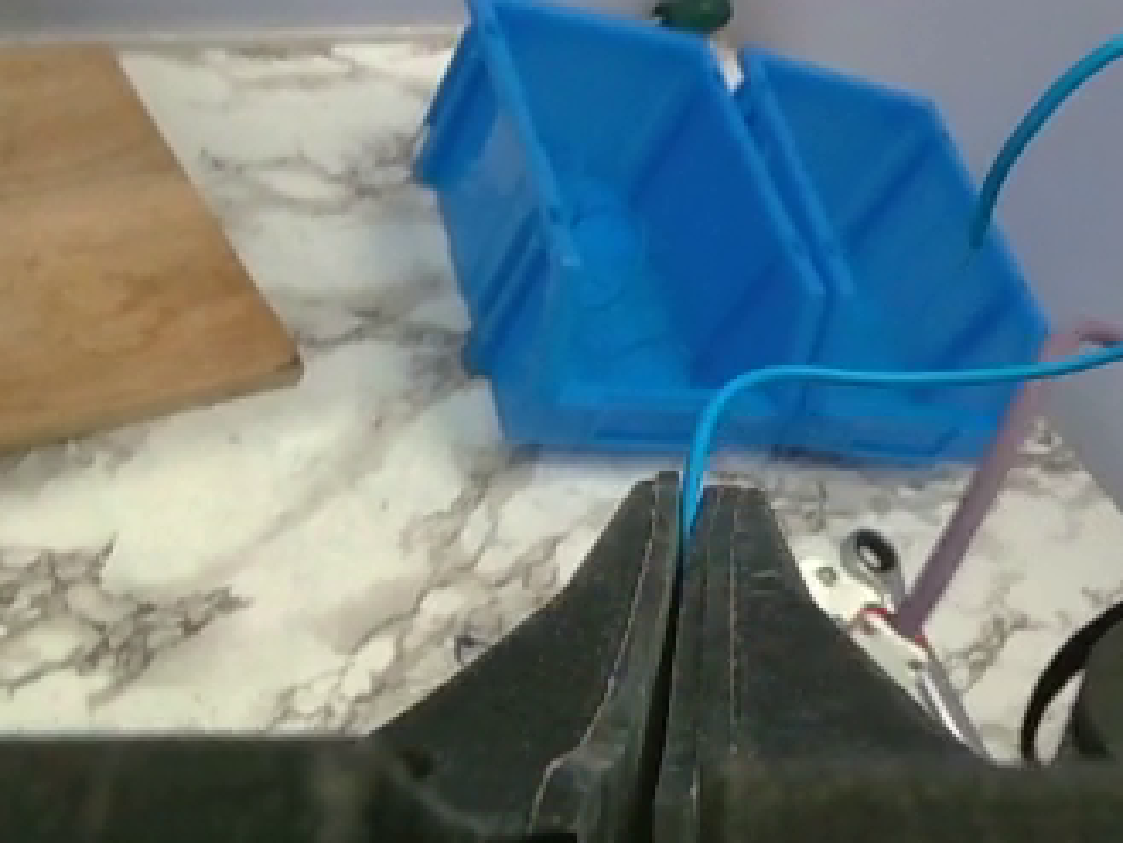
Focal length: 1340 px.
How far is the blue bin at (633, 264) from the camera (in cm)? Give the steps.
Real size: about 17.6 cm
Edges: (457, 276), (746, 137)
Size in the image = sqrt((746 - 457)^2 + (276 - 137)^2) = 321 px
Depth = focal length * real size / size in the image = 1340 * 17.6 / 321 = 73.5 cm
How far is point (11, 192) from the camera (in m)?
0.60
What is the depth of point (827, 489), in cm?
76.2
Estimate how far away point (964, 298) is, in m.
0.82
